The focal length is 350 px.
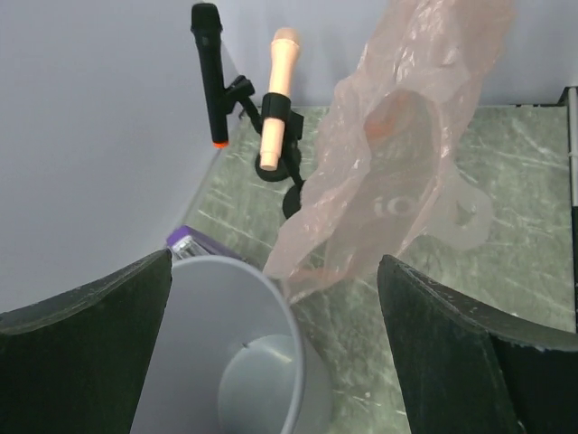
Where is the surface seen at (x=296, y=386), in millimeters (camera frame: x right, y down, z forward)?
(8, 141, 298)

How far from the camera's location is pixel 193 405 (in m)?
0.535

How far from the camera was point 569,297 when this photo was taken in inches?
19.95

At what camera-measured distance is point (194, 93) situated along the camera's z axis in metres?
0.789

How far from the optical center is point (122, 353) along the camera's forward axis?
10.6 centimetres

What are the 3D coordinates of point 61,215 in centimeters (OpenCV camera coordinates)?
(-36.5, -0.6, 56.7)

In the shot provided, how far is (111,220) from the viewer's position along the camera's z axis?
65.6 centimetres

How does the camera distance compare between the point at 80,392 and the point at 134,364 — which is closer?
the point at 80,392

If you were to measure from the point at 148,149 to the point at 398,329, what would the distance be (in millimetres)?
689

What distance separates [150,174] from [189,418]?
45.8cm

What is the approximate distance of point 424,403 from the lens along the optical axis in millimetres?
99

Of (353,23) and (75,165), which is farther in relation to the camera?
(353,23)

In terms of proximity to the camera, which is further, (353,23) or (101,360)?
(353,23)

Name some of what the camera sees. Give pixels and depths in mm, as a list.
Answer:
- bin (227, 347): 587 mm

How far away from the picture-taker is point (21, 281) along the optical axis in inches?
20.51

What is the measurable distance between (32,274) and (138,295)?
1.782 ft

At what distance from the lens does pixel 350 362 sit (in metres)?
0.551

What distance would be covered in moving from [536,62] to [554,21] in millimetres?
80
